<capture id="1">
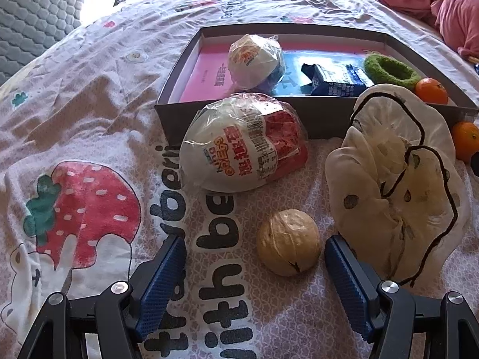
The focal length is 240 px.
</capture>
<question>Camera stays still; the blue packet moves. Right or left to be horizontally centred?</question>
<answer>left</answer>
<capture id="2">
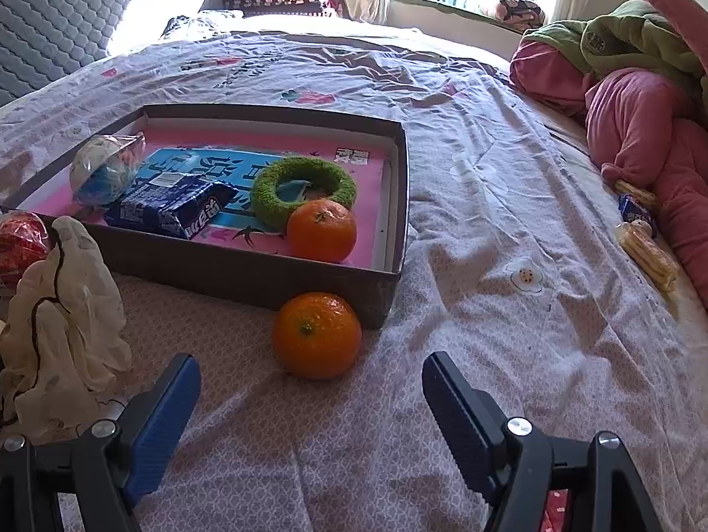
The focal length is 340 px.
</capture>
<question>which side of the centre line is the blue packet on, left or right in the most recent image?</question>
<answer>left</answer>
